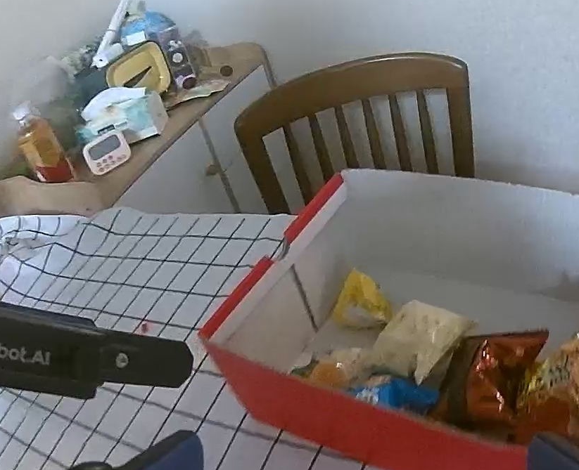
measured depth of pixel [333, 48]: 114 centimetres.
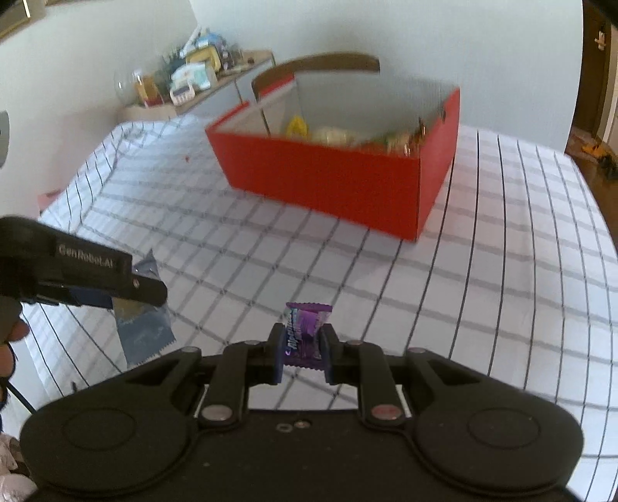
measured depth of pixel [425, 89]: 32 centimetres.
